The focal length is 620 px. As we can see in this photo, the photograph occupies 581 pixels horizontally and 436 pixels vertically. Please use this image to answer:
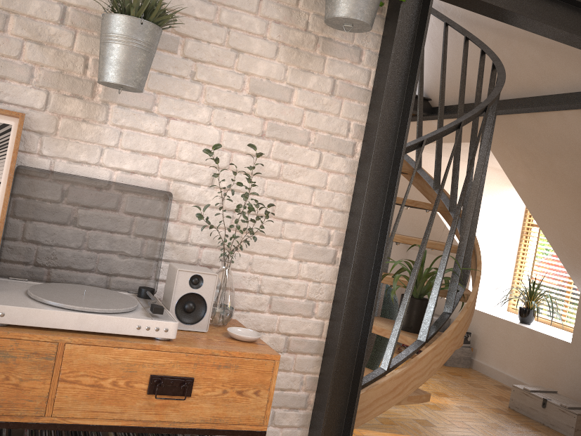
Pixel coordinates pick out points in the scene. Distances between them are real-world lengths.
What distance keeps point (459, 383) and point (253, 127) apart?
4.61 meters

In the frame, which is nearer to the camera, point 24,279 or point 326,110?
point 24,279

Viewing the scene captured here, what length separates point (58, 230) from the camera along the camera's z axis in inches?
78.9

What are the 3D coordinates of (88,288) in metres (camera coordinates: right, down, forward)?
(-0.64, 0.22, 1.95)

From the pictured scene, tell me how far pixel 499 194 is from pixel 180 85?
18.8 ft

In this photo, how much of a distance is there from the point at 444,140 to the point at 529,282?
192 cm

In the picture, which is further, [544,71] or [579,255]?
[579,255]

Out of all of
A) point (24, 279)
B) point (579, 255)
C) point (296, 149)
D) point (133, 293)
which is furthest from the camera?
point (579, 255)

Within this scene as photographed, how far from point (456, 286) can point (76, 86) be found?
204 cm

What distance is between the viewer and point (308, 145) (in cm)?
235

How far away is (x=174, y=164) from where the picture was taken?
2.16m

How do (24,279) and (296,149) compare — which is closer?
(24,279)

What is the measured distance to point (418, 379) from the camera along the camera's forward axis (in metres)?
2.85

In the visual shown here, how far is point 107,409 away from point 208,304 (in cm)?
44

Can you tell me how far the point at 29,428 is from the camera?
1.62 meters

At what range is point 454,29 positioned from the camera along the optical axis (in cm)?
448

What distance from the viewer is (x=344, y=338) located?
96.5 inches

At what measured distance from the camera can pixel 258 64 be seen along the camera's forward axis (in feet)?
7.35

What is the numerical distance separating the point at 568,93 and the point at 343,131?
2.38 metres

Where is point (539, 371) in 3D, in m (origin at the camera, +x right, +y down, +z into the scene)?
(2.36, 1.45, 6.06)

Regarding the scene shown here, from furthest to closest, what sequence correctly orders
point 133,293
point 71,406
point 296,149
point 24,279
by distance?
point 296,149 > point 133,293 > point 24,279 > point 71,406

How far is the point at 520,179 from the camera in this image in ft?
17.1

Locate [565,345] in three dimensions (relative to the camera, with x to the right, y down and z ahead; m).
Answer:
(2.51, 1.15, 5.84)
